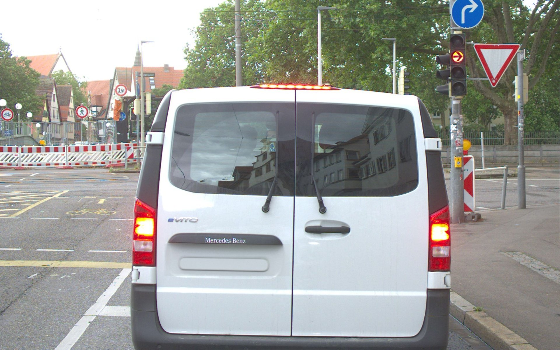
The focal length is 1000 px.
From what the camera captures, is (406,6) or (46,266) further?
(406,6)

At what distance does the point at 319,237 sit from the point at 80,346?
9.81 feet

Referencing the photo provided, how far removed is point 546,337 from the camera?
7680 mm

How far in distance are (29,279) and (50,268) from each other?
871 millimetres

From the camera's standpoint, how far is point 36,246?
1385cm

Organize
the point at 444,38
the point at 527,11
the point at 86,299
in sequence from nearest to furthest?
the point at 86,299 → the point at 444,38 → the point at 527,11

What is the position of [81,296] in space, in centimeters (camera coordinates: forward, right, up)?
(998, -196, -124)

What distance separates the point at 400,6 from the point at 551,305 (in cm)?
3394

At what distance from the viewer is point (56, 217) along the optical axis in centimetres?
1832

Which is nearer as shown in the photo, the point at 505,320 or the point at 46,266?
the point at 505,320

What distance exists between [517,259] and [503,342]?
17.9ft

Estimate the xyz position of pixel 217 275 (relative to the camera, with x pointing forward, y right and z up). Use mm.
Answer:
(5425, -332, -562)

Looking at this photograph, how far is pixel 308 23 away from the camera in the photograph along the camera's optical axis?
1979 inches

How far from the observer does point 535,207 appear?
20711mm

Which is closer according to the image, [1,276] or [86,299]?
[86,299]

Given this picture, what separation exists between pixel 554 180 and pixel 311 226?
25.9 m

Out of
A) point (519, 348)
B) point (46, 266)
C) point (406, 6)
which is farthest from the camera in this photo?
point (406, 6)

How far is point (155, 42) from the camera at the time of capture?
40.3 meters

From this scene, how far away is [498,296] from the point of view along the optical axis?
9.59 meters

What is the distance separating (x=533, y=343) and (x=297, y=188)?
297 cm

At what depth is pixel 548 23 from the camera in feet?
170

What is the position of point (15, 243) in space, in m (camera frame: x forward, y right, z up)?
(14.15, -3.72, -1.01)

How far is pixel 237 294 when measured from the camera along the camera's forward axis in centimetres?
545
